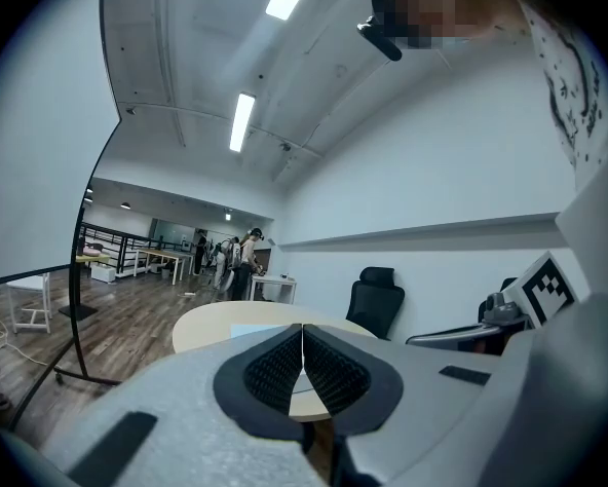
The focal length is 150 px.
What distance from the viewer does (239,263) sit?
2.469 metres

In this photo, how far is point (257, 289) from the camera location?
192.77 inches

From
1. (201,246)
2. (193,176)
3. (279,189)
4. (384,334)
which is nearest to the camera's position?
(384,334)

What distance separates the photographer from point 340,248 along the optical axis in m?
1.978

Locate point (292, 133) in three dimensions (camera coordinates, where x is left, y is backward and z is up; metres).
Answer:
(0.195, -2.411, 1.954)

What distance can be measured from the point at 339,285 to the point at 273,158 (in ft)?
9.745

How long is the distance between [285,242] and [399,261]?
2.459 m

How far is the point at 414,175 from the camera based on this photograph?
3.640 ft

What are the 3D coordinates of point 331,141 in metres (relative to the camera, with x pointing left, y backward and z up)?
(-0.461, -2.306, 1.699)

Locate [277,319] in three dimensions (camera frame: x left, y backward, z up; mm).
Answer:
(152, -850, -445)

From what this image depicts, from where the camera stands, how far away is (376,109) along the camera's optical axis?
1.553 m

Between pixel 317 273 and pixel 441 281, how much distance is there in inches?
63.20

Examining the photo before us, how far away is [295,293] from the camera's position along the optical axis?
2781 millimetres

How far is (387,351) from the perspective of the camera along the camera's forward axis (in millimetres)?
62

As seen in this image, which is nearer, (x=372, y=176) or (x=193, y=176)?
(x=372, y=176)

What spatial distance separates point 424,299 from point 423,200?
29.61 inches

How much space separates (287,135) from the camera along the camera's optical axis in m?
2.477

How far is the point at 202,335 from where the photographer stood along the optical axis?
18.61 inches

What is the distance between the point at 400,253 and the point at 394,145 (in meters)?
1.088

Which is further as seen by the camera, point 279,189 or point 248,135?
point 279,189

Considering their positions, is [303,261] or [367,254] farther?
[303,261]

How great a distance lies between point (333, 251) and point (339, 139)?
1.807 metres

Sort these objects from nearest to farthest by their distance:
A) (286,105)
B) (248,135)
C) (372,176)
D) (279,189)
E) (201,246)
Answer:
1. (372,176)
2. (286,105)
3. (248,135)
4. (279,189)
5. (201,246)
